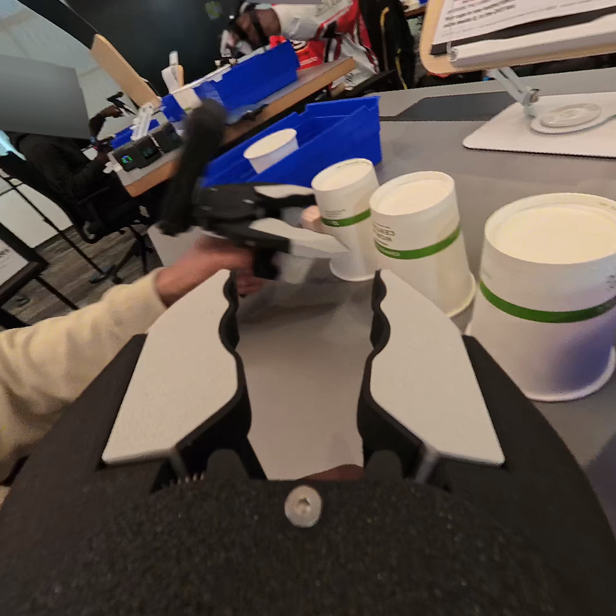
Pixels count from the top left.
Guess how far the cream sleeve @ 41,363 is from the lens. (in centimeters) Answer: Its depth is about 33.2 cm.
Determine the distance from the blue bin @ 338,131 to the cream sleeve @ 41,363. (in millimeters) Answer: approx 487 mm
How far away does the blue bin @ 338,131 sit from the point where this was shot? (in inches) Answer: I'd say 18.1 in.
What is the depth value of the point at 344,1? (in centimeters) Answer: The point at 344,1 sits about 106.4 cm away.
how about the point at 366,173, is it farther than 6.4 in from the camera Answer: yes
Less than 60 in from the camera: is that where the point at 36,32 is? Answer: no
